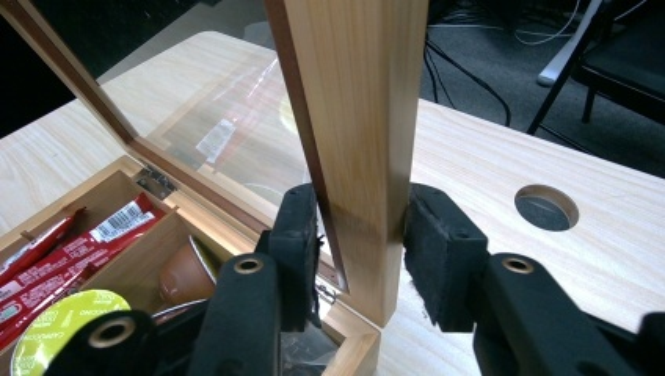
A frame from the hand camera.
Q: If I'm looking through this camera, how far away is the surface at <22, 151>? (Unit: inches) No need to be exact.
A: That's 15 inches.
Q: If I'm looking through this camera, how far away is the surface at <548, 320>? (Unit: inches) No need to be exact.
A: That's 2 inches.
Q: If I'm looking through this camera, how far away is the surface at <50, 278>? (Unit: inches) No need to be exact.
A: That's 8 inches.
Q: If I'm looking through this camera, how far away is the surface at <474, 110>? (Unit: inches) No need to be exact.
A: That's 53 inches.
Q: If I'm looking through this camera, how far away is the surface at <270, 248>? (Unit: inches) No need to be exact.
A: That's 3 inches.
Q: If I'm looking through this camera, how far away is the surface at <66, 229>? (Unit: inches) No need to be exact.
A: That's 9 inches.
